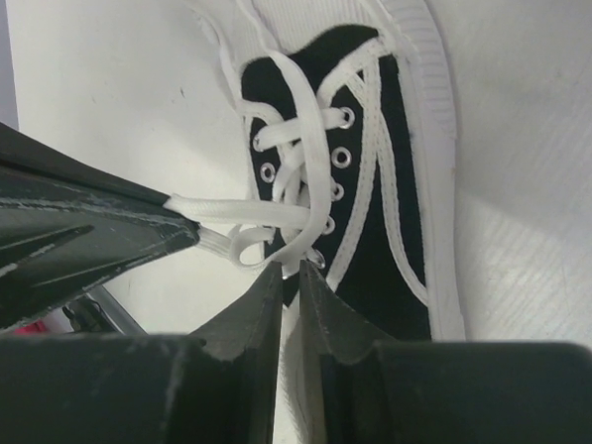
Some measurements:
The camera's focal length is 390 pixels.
Comparing how far the spot at pixel (36, 144) and the spot at pixel (372, 176) are from the camera, the nearer is the spot at pixel (36, 144).
Comparing how far the spot at pixel (107, 347) and the spot at pixel (179, 268) are from the camera, the nearer is the spot at pixel (107, 347).
Comparing how far the spot at pixel (442, 205) and the spot at pixel (79, 43) are from the camera, the nearer is the spot at pixel (442, 205).
The camera is separated from the spot at pixel (352, 104) by 15cm.
In the real scene, the spot at pixel (79, 43) and the spot at pixel (442, 205) are separated by 35cm, point to point.
The real-world distance between the spot at pixel (352, 104) and the spot at pixel (107, 347) is approximately 14cm.
Straight-line distance, the spot at pixel (36, 144) to the spot at pixel (179, 268): 23cm.
